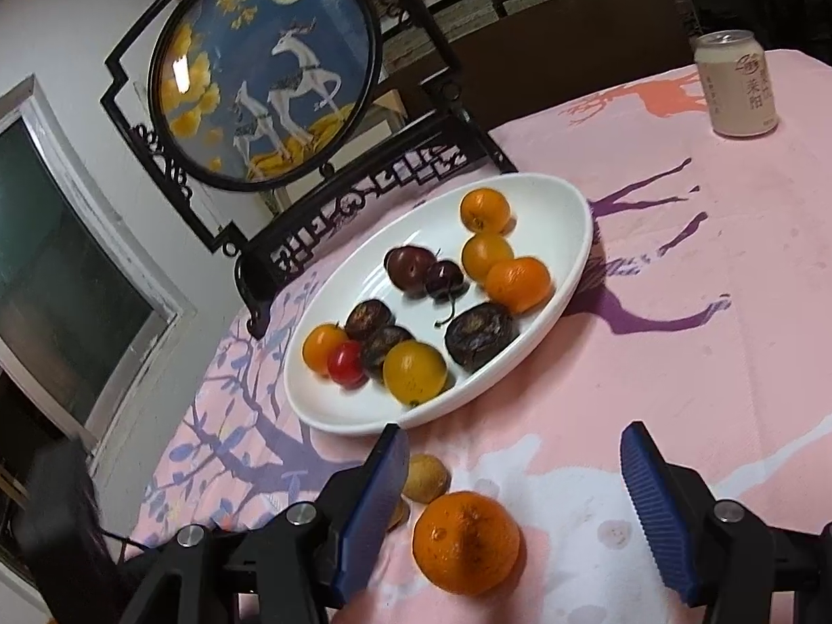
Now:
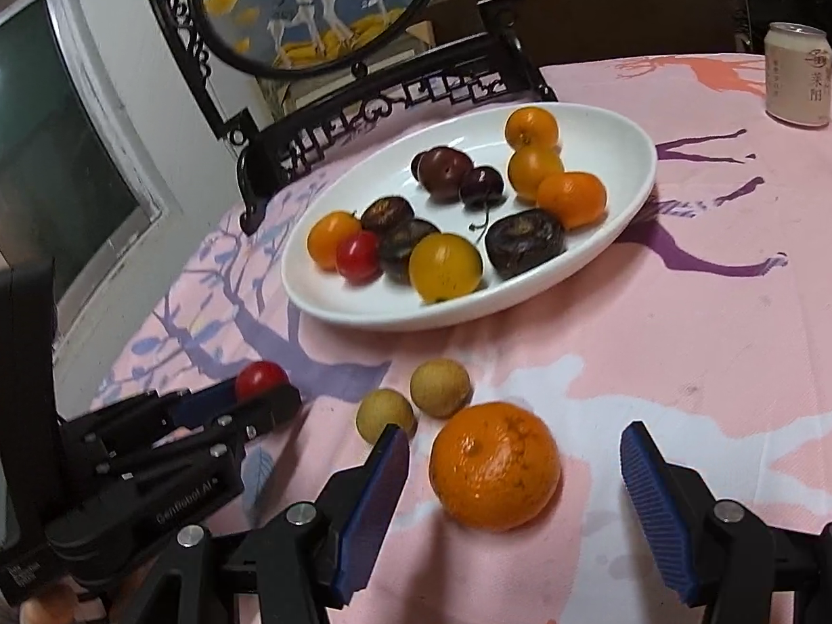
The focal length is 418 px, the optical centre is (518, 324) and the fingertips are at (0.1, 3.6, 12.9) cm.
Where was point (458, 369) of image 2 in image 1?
[433, 463]
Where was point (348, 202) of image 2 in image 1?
[332, 311]
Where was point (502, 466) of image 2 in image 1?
[463, 547]
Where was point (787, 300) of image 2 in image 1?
[730, 345]
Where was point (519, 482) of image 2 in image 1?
[478, 558]
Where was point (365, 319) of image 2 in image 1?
[356, 429]
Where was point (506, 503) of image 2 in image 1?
[470, 575]
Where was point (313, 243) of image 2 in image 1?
[307, 355]
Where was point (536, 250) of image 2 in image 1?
[486, 345]
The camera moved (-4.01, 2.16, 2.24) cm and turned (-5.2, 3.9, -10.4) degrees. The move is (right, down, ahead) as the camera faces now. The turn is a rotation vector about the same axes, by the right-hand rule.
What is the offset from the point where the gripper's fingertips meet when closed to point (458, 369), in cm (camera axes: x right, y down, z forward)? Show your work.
Same point in image 1: (433, 463)
Lens distortion: too large to triangulate
Estimated depth: about 17.4 cm
Right of the camera = (x - centre x) * depth / focal length = (458 - 518) * 17.4 / 418 = -2.5 cm
Down from the camera = (y - centre y) * depth / focal length = (369 - 324) * 17.4 / 418 = 1.9 cm
Offset = (right, down, depth) - fingertips = (-2.5, 1.9, 17.4) - (0.1, 3.6, 12.9) = (-2.6, -1.7, 4.5) cm
Is that point where the fingertips would close? no
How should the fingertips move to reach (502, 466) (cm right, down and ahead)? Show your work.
Same point in image 1: (463, 547)
Lens distortion: too large to triangulate
Estimated depth: about 12.4 cm
Right of the camera: about -0.5 cm
Down from the camera: about 4.4 cm
Offset = (right, down, depth) - fingertips = (-0.5, 4.4, 12.4) - (0.1, 3.6, 12.9) = (-0.6, 0.8, -0.5) cm
Is that point where the fingertips would close? yes
